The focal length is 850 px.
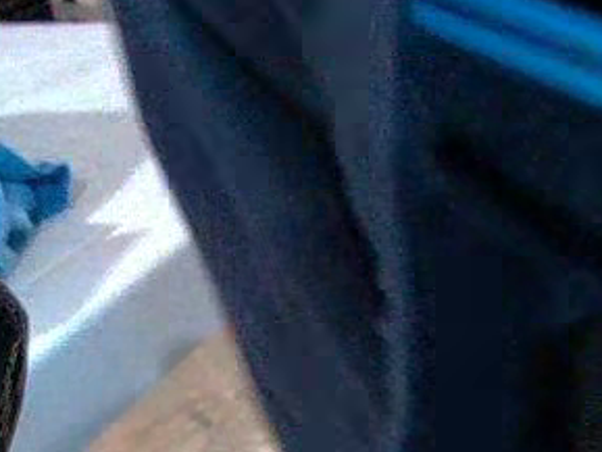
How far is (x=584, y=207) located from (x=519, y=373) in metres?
0.02

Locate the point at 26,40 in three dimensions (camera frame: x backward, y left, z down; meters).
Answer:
(-0.601, 0.196, -0.132)

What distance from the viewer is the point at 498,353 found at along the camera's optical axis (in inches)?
3.74

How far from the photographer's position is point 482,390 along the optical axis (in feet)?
0.31

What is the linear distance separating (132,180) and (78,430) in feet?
0.40

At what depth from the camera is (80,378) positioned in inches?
9.73

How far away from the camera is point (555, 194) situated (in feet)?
0.34

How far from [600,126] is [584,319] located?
0.02 meters

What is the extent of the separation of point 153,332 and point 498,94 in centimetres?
19.0

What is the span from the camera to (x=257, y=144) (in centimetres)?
11.6

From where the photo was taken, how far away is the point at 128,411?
0.26 meters

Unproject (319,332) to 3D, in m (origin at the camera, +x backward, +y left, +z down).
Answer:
(-0.115, -0.002, 0.014)

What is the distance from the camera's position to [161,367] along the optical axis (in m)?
0.28

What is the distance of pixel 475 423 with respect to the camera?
0.308 ft

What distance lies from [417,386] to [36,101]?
411 mm

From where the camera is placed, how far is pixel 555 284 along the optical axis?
10.0 centimetres

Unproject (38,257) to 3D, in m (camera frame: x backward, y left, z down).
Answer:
(-0.291, 0.092, 0.011)

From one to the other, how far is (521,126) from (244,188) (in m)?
0.04
